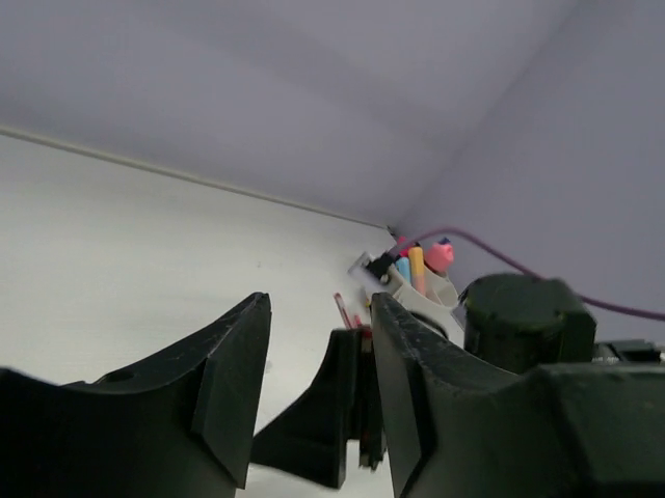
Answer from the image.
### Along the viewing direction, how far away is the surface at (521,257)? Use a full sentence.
The surface at (521,257) has a depth from the camera of 84.4cm.

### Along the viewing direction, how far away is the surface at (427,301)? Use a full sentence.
The surface at (427,301) has a depth from the camera of 63.8cm.

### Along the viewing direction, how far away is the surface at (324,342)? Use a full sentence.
The surface at (324,342) has a depth from the camera of 56.8cm.

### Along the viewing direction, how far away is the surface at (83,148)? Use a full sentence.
The surface at (83,148) has a depth from the camera of 59.6cm.

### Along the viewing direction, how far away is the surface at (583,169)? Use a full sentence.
The surface at (583,169) has a depth from the camera of 77.6cm.

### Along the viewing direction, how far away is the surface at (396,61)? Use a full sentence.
The surface at (396,61) has a depth from the camera of 74.0cm.

